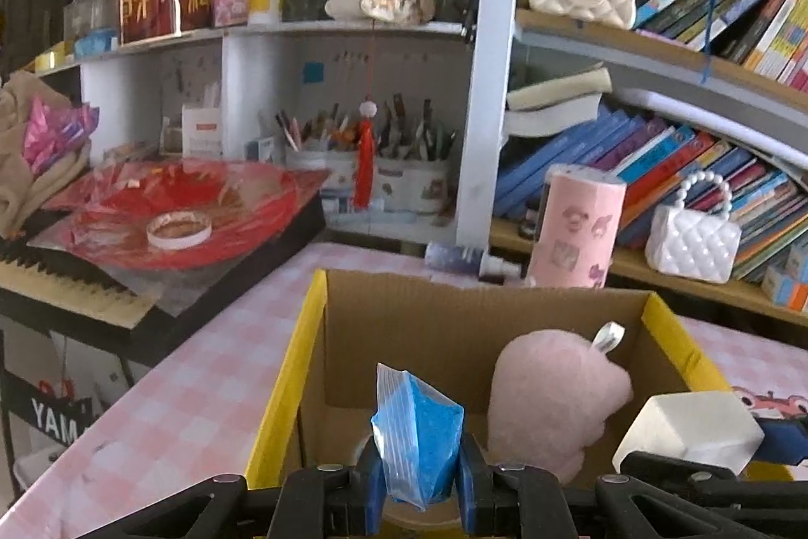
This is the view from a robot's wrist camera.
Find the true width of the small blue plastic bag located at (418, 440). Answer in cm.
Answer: 2.4 centimeters.
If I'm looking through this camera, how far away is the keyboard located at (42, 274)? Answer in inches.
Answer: 18.7 inches.
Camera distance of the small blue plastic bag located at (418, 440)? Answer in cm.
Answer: 12.3 centimeters.
